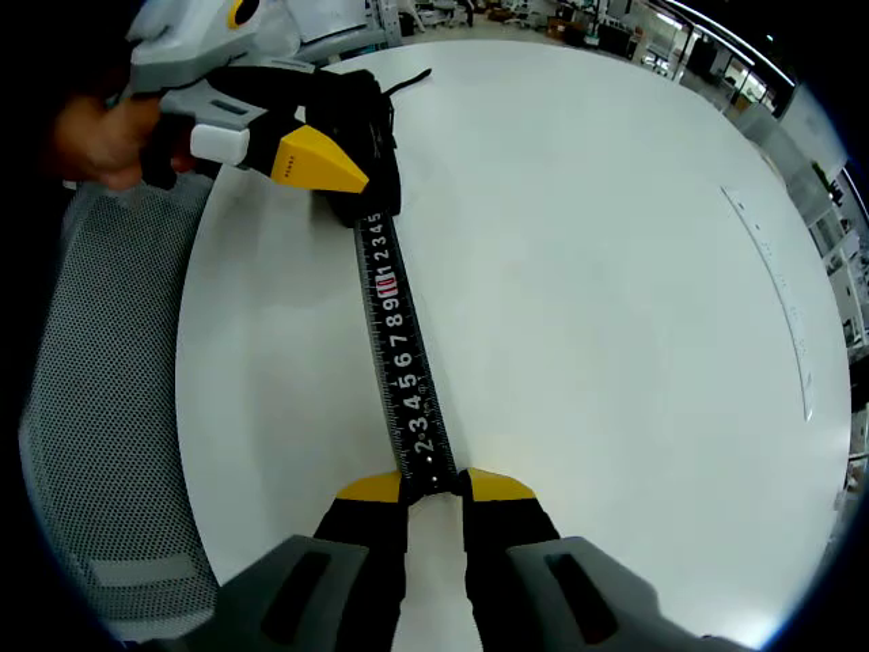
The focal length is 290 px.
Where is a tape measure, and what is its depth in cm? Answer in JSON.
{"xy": [414, 420], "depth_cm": 11.8}
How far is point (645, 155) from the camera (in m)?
0.19
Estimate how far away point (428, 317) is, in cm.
15.0
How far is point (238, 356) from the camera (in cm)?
15.0
